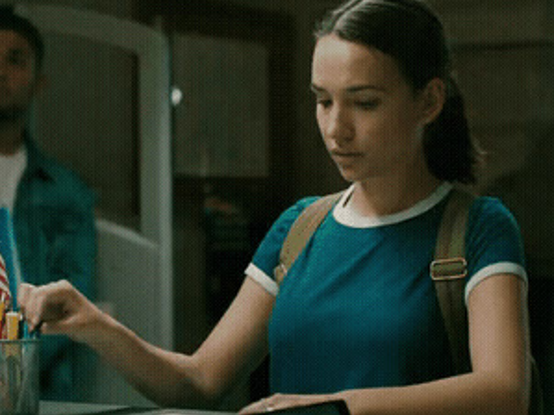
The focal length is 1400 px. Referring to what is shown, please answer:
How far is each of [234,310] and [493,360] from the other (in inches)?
17.7

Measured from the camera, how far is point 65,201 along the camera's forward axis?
3.30 meters

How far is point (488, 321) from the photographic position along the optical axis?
1.50 meters

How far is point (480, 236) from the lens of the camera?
1.58 meters

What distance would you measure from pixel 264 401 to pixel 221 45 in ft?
11.4

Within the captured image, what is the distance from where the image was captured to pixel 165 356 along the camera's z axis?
1.66 meters

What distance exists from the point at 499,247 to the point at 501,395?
21 cm

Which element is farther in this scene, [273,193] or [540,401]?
[273,193]

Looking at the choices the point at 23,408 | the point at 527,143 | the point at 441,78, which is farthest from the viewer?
the point at 527,143

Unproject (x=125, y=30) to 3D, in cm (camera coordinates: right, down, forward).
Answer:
(-37, -43, 340)

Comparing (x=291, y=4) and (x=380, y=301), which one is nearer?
(x=380, y=301)

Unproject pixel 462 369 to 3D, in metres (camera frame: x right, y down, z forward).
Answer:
(0.21, 0.19, 1.62)

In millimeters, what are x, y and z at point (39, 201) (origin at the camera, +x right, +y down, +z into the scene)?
(-554, -15, 3252)

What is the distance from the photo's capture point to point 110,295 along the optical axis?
11.2 ft

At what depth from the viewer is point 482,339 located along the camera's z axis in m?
1.49

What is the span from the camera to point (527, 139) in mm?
4978

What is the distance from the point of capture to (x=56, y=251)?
325 centimetres

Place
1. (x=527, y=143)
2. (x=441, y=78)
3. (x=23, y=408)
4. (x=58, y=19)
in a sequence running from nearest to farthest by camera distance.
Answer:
(x=23, y=408), (x=441, y=78), (x=58, y=19), (x=527, y=143)

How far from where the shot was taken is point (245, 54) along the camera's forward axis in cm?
487

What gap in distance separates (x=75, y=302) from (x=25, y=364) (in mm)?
116

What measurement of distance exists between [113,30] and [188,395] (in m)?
1.84

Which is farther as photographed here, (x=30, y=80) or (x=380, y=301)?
(x=30, y=80)

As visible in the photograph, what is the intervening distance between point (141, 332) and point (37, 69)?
2.28ft
